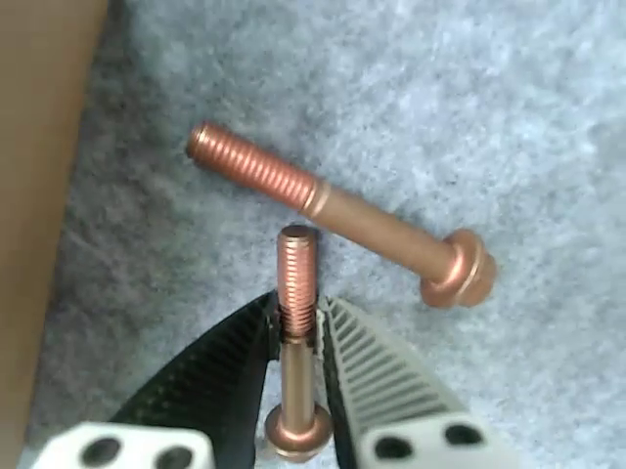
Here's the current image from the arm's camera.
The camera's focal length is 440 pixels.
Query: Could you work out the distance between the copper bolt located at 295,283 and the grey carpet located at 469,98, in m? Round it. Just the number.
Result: 0.06
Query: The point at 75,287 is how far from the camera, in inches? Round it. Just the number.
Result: 4
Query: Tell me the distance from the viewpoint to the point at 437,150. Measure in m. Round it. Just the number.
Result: 0.10
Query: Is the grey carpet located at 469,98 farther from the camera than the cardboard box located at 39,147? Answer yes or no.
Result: yes
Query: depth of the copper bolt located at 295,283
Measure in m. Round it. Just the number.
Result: 0.11
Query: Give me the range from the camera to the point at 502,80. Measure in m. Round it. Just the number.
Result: 0.09
